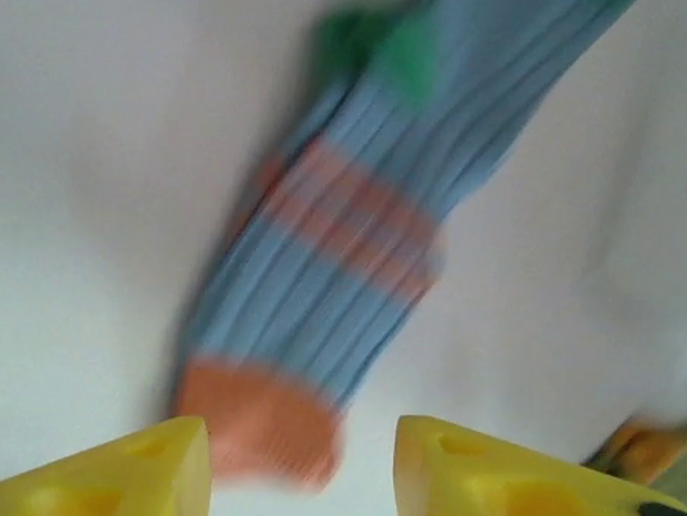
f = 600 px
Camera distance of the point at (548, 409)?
Roughly 368 millimetres.
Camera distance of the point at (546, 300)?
Roughly 341 millimetres.
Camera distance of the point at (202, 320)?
Roughly 223 millimetres.
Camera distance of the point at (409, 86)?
Roughly 237 millimetres.
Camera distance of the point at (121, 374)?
Roughly 217 millimetres.
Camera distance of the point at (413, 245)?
Roughly 263 millimetres.
